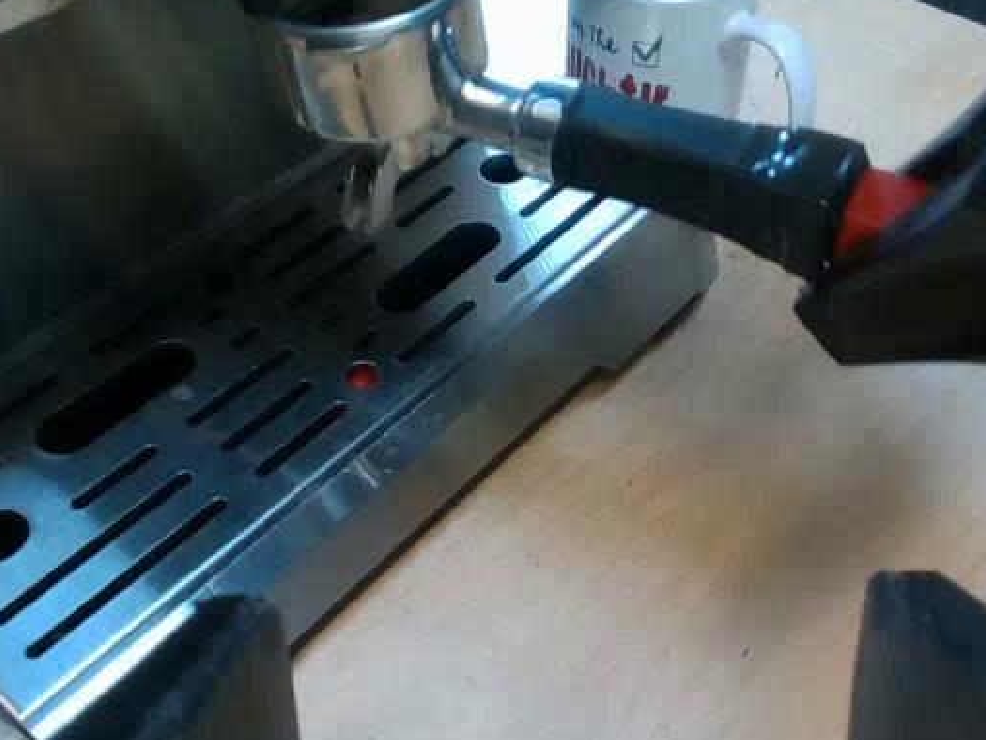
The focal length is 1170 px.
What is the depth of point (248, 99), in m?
0.412
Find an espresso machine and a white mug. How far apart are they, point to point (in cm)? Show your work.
Espresso machine: pixel (210, 363), depth ≈ 38.3 cm
White mug: pixel (663, 22), depth ≈ 46.6 cm
Offset in the image plane ≈ 20.8 cm
Depth offset = 46.6 - 38.3 = 8.3 cm
Straight-line distance = sqrt(offset in the image plane^2 + depth offset^2) = sqrt(20.8^2 + 8.3^2) = 22.4 cm
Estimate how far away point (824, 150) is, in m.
0.260
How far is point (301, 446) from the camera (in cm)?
36.5
